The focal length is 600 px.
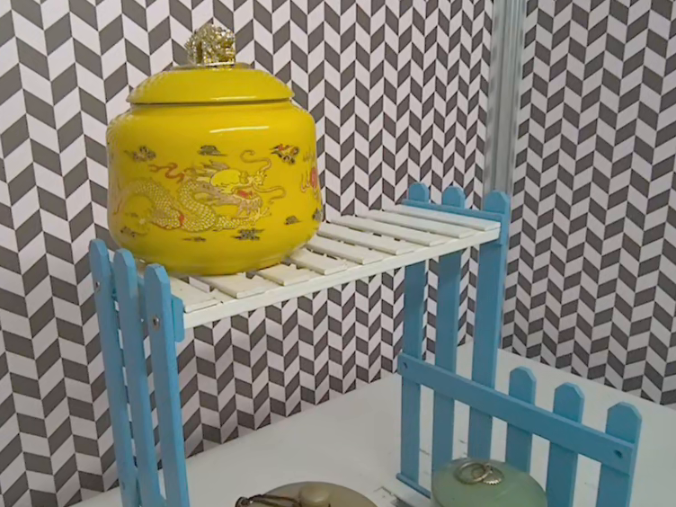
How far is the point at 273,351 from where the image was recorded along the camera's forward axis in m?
0.763

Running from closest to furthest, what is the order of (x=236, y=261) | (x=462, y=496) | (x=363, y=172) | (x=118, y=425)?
1. (x=236, y=261)
2. (x=118, y=425)
3. (x=462, y=496)
4. (x=363, y=172)

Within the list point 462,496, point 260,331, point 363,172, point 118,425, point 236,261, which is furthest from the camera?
point 363,172

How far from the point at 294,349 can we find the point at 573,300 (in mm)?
436

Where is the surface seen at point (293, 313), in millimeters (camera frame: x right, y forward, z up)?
(-61, 775, -74)

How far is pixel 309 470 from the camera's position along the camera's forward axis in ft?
2.135

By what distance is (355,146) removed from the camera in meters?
0.801

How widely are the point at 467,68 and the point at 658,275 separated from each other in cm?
36.0

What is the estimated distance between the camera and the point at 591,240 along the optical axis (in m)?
0.928

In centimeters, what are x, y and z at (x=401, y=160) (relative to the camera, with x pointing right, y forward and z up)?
(8.1, 86.5, 11.8)

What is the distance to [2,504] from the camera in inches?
21.74

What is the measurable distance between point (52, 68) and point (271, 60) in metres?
0.251

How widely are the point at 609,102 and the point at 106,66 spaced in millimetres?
650

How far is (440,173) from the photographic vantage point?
0.926 meters

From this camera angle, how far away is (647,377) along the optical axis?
2.961 ft

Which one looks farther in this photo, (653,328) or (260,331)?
(653,328)

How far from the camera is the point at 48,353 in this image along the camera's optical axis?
562 mm

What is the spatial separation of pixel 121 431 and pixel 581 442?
0.326m

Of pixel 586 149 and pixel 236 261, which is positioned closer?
pixel 236 261

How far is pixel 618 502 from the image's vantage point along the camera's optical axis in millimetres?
464

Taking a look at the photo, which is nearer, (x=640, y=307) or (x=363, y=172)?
(x=363, y=172)

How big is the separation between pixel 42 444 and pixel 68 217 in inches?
8.70

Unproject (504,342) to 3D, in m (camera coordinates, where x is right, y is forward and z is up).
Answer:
(0.265, 1.066, -0.140)
